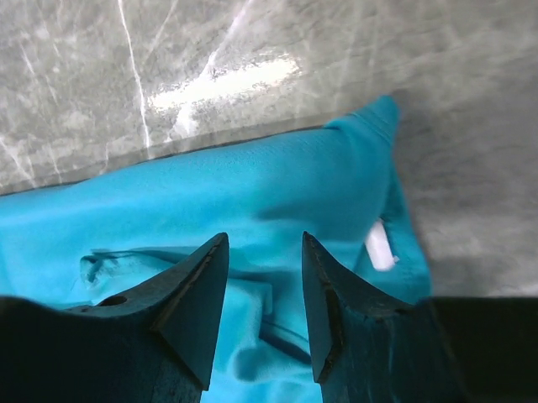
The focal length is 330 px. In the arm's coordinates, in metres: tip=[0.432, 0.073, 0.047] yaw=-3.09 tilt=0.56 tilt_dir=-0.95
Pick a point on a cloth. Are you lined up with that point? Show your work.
Cloth: pixel (81, 243)
Going straight down, the gripper lands at: (274, 226)
Gap right in the picture ≈ -0.139 m
Gap up in the picture ≈ -0.039 m
Picture right, in the arm's axes = (cos(yaw), sin(yaw)) = (cos(-3.09), sin(-3.09)) = (-0.999, -0.052)
Picture up, in the arm's axes = (-sin(yaw), cos(yaw)) = (0.052, -0.999)
Move = gap right * picture right + gap up * picture up = -0.139 * (-0.999, -0.052) + (-0.039) * (0.052, -0.999) = (0.137, 0.046) m
Target = tip + move = (0.432, 0.073) + (0.137, 0.046) = (0.569, 0.119) m
Length of the move = sqrt(0.137^2 + 0.046^2) = 0.145 m
Lined up (within 0.02 m)? 0.145 >= 0.02, so no
